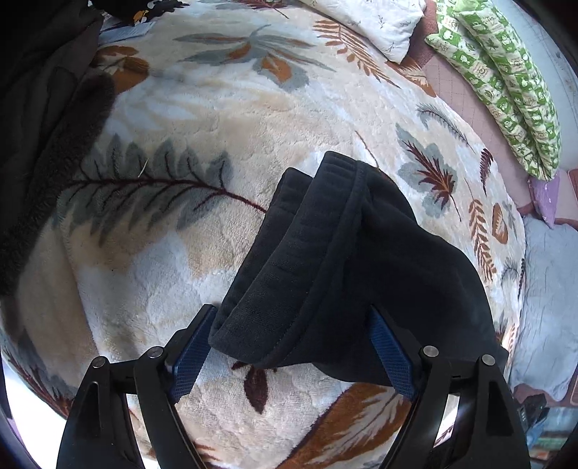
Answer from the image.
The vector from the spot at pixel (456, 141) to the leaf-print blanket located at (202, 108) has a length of 47.3 cm.
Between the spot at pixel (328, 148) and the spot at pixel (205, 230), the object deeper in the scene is the spot at pixel (328, 148).
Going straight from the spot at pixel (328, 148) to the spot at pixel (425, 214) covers 14.4 cm.
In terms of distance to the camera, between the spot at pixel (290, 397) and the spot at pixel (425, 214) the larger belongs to the spot at pixel (425, 214).
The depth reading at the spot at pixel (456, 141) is 33.6 cm.
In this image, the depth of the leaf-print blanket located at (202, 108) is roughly 14.3 cm.
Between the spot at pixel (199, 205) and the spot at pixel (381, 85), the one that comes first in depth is the spot at pixel (199, 205).
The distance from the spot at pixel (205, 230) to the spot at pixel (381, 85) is 32.9 cm.
